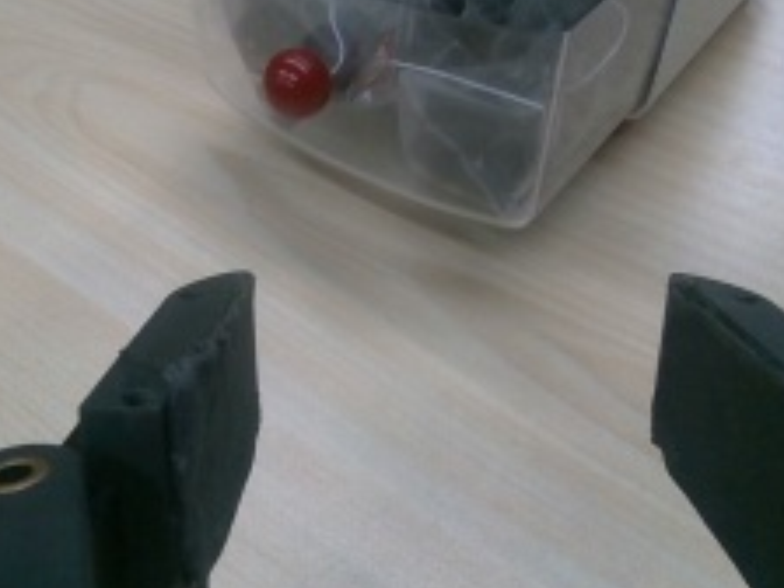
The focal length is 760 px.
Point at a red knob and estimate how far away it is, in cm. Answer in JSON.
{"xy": [299, 75], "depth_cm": 18.4}
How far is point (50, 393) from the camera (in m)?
0.198
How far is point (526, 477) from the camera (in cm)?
18.1
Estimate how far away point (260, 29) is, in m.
0.198
